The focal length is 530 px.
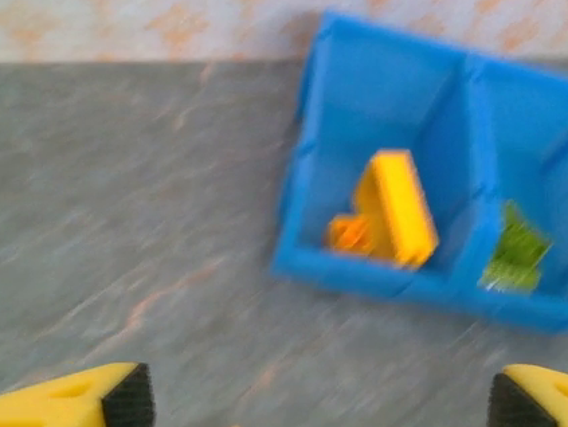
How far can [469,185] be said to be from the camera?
421mm

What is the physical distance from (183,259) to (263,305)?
0.079 meters

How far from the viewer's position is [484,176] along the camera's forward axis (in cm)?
41.8

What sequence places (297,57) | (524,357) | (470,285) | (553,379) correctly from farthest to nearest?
(297,57) > (524,357) > (470,285) > (553,379)

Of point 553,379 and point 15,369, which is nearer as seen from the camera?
point 553,379

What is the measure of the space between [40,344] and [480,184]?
1.169 ft

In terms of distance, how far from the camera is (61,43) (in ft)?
1.744

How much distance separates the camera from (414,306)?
18.65 inches

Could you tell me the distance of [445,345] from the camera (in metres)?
0.461

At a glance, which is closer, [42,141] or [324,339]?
[324,339]

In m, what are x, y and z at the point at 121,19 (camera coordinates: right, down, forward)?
(-0.160, -0.191, 0.521)

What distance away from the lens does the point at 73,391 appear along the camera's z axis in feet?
0.267

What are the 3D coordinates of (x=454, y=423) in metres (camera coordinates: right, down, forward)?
(0.139, 0.171, 0.428)

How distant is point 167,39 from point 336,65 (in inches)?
7.09

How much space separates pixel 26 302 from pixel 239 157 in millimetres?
223

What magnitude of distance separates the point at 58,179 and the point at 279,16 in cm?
27.8

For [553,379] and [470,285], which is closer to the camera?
[553,379]

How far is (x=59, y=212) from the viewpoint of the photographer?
0.457 metres

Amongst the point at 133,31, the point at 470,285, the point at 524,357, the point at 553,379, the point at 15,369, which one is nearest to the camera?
the point at 553,379

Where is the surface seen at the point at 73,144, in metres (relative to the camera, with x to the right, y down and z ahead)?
(-0.193, -0.064, 0.493)

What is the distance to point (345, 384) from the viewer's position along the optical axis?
428 millimetres

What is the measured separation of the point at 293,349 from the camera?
1.426 feet

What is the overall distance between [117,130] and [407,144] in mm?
299
